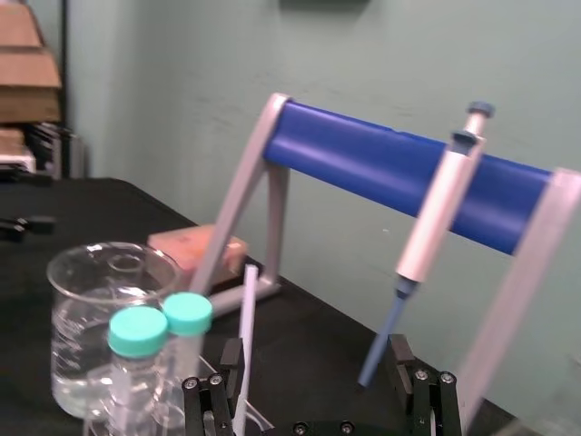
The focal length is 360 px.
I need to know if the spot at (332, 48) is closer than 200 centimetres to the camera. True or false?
True

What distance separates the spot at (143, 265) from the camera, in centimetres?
32.4 centimetres

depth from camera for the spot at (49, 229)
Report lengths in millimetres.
365 millimetres

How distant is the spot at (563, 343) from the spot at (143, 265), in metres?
0.644 metres

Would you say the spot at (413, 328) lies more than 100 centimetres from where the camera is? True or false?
False

